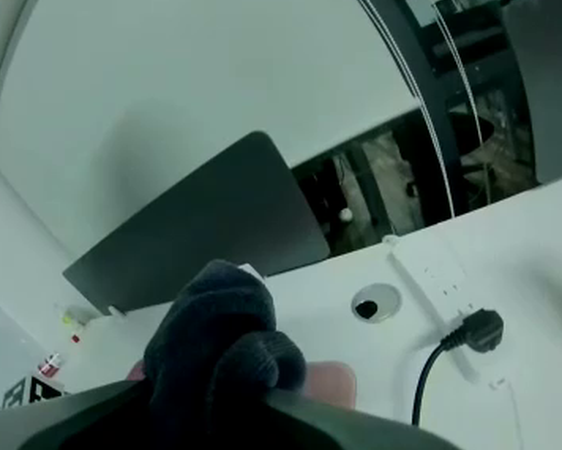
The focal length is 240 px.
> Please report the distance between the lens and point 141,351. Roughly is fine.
432 mm
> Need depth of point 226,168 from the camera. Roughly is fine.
351 mm
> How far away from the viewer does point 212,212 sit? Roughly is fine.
391 mm
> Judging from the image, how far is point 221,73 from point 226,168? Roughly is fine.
241 mm
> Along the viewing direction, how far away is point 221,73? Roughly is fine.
445 mm
